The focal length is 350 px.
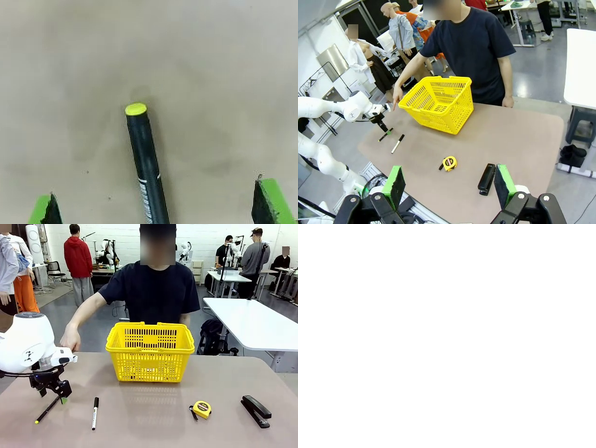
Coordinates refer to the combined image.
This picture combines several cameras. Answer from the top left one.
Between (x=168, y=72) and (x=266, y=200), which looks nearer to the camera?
(x=266, y=200)

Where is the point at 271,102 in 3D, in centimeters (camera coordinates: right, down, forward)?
(5.4, -0.4, 15.1)

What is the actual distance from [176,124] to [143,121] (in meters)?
0.016

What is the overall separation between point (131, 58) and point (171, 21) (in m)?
0.023

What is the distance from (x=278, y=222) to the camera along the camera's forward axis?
11.0 centimetres

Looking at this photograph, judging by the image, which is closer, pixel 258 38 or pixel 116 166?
pixel 258 38

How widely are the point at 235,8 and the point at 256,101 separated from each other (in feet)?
0.137

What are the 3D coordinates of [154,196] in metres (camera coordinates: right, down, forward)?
(0.002, 0.039, 0.163)

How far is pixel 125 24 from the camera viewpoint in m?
0.141

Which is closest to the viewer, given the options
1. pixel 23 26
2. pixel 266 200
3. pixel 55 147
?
pixel 266 200

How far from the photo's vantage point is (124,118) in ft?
0.516

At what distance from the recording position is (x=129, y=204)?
175 mm

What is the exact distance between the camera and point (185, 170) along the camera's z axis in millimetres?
166

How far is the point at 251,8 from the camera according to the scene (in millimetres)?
136

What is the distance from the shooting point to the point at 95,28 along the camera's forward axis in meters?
0.142

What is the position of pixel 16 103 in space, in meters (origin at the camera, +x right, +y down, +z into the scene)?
(-0.062, -0.004, 0.157)

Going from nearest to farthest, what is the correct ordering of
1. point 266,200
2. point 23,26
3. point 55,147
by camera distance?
point 266,200, point 23,26, point 55,147

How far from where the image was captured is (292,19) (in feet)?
0.448

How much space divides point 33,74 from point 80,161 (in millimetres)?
47

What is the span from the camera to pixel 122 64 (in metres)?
0.148

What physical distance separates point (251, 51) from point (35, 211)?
0.107m

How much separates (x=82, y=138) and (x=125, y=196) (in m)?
0.037

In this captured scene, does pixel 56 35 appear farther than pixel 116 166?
No
